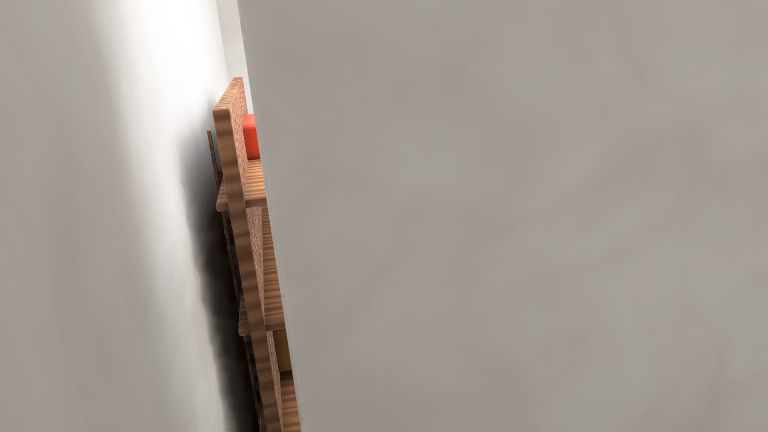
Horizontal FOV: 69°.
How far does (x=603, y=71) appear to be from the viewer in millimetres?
1156

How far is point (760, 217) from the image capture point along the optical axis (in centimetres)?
135.3

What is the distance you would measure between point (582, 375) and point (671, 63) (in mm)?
749

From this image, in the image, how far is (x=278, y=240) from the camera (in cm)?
111.3

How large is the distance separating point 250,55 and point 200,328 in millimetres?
650

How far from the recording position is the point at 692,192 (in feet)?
4.231

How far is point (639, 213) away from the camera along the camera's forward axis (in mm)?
1275

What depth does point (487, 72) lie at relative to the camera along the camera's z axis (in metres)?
1.104

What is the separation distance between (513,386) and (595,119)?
0.647 metres

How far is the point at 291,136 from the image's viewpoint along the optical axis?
105.9 cm

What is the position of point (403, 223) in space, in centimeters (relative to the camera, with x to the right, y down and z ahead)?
(4.0, 1.6, 115.9)

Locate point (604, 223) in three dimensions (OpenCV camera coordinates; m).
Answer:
(0.497, 0.017, 1.263)

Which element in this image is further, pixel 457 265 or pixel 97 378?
pixel 457 265

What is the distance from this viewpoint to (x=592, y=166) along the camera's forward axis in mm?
1215

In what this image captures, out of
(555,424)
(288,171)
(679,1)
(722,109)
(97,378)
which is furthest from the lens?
(555,424)

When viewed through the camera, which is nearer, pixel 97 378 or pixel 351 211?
pixel 97 378

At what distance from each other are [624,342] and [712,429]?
0.437 metres

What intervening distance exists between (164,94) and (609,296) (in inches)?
44.46

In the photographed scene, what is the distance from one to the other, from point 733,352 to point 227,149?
4.563 ft

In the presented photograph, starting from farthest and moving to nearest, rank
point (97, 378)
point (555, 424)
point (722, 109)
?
1. point (555, 424)
2. point (722, 109)
3. point (97, 378)

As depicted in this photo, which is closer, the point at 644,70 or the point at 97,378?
the point at 97,378

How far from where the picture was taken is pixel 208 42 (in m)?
2.605

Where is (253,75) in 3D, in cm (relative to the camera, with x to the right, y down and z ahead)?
(-23.6, -25.4, 101.3)
